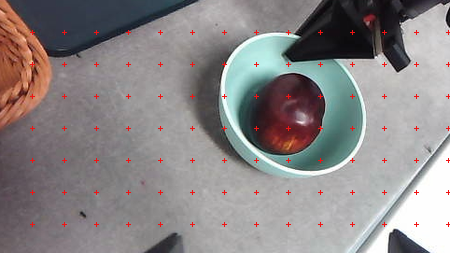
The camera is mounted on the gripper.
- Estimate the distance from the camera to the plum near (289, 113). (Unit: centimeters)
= 31.5
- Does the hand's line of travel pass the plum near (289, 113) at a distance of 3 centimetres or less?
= Yes.
